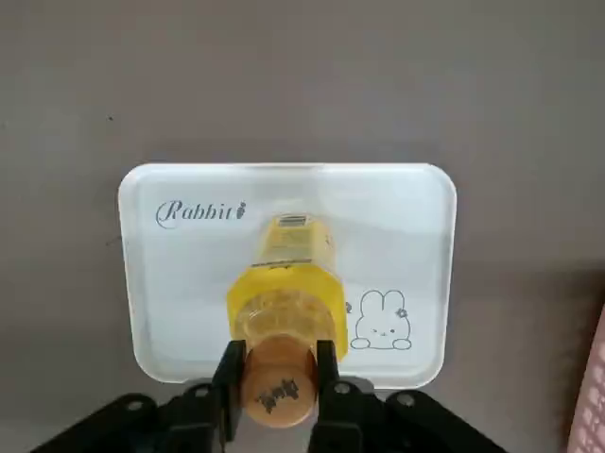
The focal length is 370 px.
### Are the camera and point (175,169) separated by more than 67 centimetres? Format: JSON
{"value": false}

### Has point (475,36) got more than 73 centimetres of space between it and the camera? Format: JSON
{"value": false}

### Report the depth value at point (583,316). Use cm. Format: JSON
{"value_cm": 34.6}

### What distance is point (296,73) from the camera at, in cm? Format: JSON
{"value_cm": 31.6}

